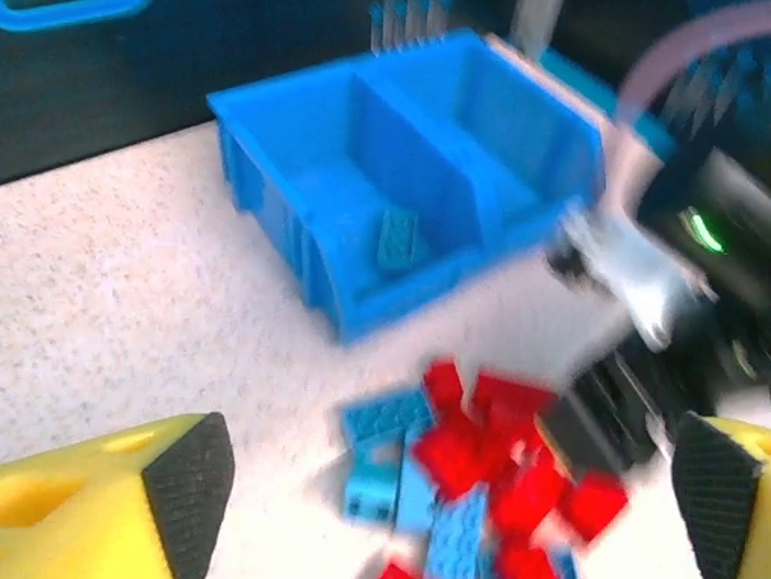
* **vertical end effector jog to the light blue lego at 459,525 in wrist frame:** Down 11in.
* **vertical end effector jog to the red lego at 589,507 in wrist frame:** Down 11in.
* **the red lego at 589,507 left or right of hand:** Right.
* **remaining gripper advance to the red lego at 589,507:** 8in.
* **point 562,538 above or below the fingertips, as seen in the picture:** Below.
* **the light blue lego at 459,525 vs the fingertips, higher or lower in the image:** Lower.
